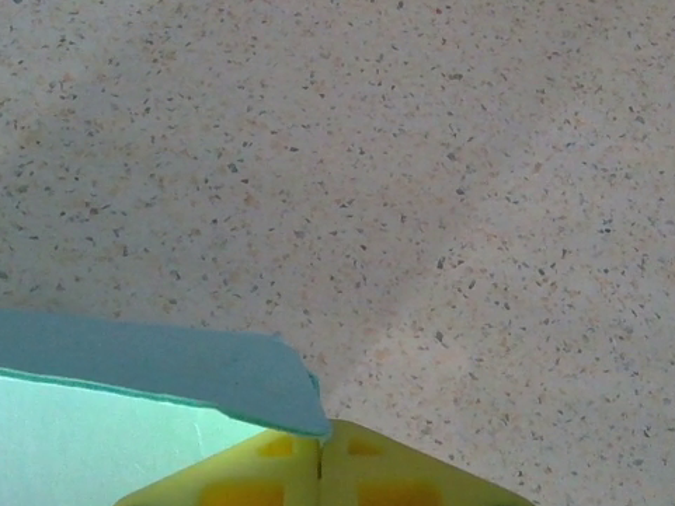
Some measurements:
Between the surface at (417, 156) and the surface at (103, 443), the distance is 0.174 m.
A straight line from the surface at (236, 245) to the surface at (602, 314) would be 0.166 m long.
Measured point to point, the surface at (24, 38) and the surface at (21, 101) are 0.031 m apart.
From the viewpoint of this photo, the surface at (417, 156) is 0.254 m away.
